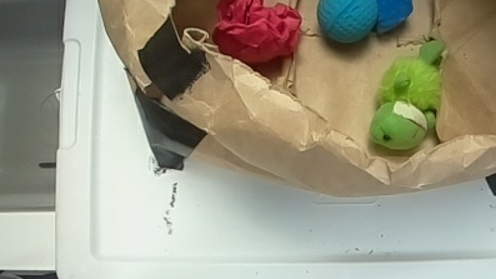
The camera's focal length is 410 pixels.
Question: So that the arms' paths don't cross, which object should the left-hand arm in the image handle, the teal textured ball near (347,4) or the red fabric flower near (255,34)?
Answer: the red fabric flower

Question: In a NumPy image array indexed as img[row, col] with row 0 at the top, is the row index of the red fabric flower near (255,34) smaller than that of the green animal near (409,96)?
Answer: yes

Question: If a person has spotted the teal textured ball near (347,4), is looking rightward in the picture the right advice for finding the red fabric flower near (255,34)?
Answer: no

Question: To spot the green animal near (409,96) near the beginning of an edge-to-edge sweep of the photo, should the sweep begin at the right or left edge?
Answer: right

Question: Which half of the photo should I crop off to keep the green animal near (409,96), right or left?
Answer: left

